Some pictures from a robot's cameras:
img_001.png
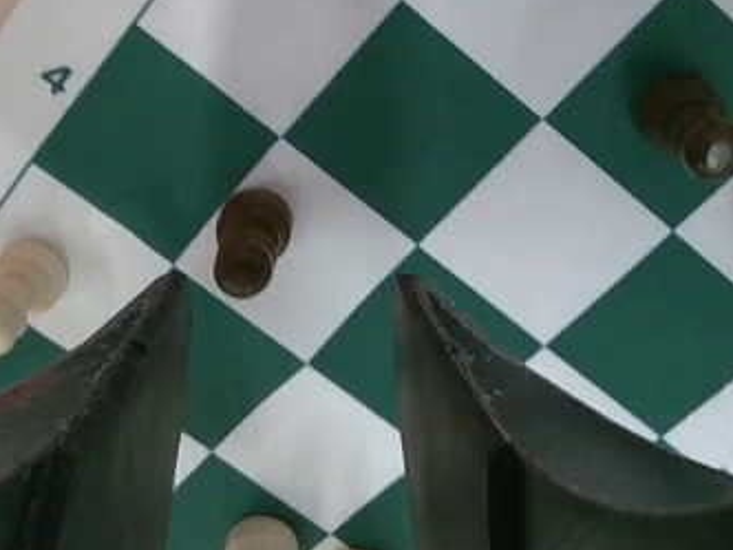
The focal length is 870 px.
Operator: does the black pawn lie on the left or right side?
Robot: left
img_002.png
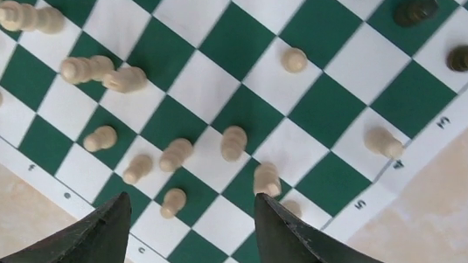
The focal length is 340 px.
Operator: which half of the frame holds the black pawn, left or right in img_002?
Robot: right
